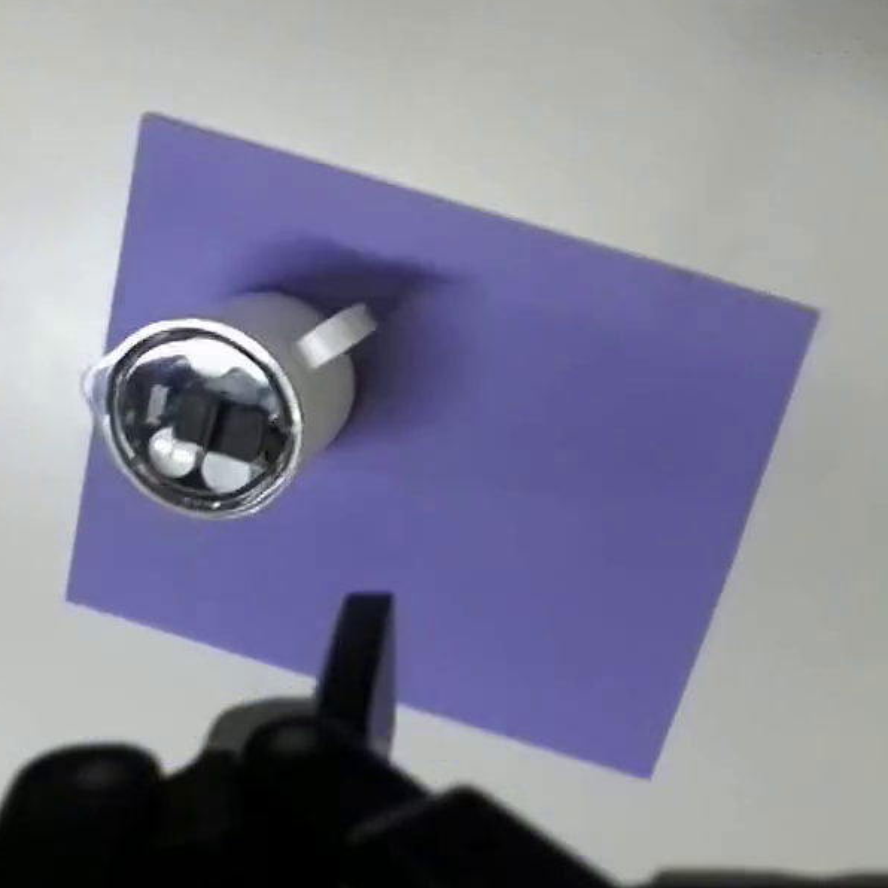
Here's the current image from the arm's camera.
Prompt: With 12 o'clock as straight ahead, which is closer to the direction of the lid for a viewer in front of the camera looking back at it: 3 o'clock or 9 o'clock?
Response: 3 o'clock

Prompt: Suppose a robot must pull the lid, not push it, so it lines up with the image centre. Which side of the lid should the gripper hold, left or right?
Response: right

